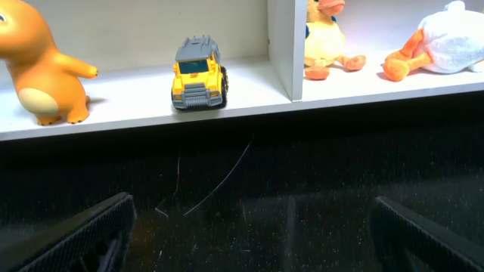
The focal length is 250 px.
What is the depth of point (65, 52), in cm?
42.8
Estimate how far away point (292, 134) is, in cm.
40.6
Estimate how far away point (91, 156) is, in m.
0.405
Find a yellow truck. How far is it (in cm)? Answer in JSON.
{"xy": [200, 75], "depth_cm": 25.2}
